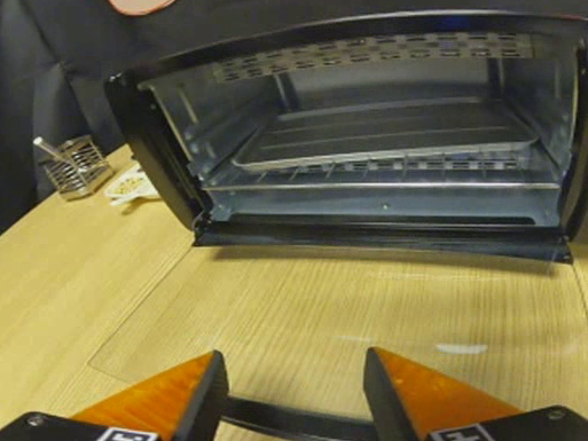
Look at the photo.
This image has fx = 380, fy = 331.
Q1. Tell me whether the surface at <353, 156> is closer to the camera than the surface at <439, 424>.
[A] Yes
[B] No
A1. B

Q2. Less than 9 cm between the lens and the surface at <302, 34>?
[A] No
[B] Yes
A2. A

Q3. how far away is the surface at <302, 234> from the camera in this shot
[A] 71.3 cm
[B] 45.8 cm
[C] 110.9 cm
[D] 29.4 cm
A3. D

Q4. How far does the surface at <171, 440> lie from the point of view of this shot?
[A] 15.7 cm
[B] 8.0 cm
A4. B

